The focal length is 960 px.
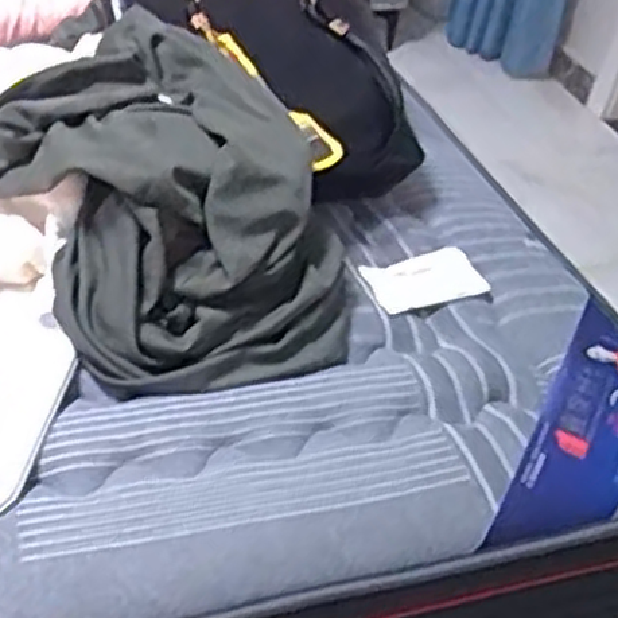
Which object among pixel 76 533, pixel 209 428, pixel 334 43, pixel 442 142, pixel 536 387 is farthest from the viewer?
pixel 442 142

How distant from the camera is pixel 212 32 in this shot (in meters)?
1.06

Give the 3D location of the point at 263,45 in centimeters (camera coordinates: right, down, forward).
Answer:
(-5.2, -30.1, 109.2)

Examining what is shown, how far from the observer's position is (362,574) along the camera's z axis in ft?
2.57

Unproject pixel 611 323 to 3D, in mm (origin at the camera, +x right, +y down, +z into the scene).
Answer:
(329, 16, 1062)

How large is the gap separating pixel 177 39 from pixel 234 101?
0.329 feet

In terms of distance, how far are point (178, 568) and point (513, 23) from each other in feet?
7.91

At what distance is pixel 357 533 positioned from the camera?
79.5cm

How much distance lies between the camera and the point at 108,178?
2.859 ft

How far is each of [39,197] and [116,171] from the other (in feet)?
0.36

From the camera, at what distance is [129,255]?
87.6 centimetres

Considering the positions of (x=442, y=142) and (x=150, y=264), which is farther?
(x=442, y=142)

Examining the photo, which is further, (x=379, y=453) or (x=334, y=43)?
(x=334, y=43)

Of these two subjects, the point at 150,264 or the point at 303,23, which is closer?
the point at 150,264

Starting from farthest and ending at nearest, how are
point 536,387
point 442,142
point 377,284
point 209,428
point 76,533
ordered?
point 442,142
point 377,284
point 536,387
point 209,428
point 76,533

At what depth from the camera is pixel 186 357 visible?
888 millimetres

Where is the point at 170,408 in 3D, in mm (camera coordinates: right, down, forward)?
(-127, 91, 869)

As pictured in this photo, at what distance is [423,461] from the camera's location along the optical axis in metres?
0.87

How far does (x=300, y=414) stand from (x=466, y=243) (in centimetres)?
35.4

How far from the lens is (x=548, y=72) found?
266.8 cm

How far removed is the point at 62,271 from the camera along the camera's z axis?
913 mm

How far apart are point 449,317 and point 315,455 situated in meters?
0.26

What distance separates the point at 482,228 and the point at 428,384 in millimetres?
288
